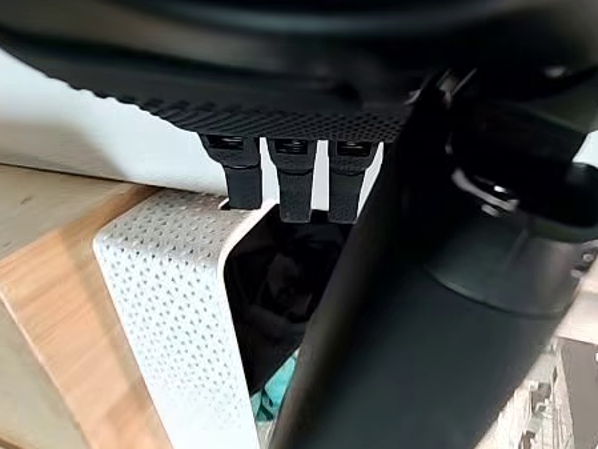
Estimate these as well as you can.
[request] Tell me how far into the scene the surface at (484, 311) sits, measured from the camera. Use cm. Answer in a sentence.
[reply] The depth of the surface at (484, 311) is 5.8 centimeters.
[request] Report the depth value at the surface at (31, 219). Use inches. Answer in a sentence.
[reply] From where the picture was taken, the surface at (31, 219) is about 13.6 inches away.
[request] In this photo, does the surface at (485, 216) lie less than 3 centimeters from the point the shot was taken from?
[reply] no
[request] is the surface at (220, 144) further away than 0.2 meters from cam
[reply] no
